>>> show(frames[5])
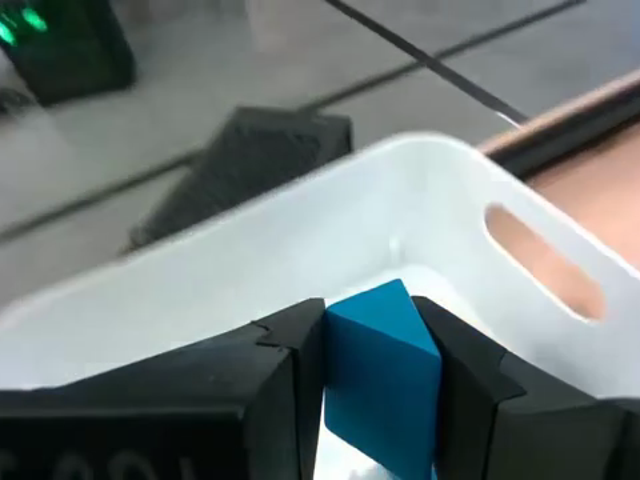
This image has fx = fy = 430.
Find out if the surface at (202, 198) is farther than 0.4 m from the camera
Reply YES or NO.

YES

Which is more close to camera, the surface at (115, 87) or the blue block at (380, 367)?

blue block at (380, 367)

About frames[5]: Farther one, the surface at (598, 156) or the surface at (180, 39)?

surface at (180, 39)

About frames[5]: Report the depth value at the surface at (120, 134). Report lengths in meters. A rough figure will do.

2.0

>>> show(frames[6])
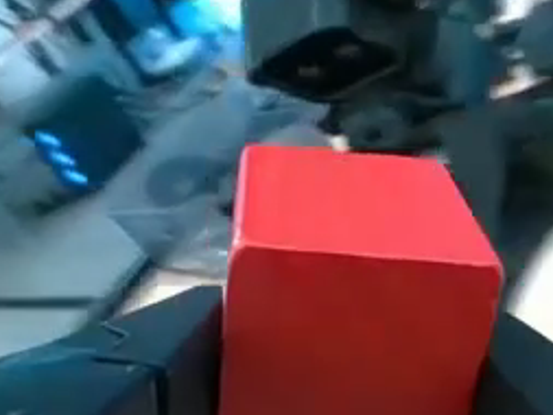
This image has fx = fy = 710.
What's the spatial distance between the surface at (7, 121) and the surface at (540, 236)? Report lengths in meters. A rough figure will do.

3.8

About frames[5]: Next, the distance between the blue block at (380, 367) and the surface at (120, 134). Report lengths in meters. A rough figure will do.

2.1

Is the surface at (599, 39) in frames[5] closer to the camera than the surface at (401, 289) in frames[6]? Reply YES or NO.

NO

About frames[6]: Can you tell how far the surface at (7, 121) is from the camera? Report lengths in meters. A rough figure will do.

3.7

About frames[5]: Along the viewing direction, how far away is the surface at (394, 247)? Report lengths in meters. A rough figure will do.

0.2

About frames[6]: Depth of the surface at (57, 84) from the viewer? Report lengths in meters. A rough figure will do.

3.8

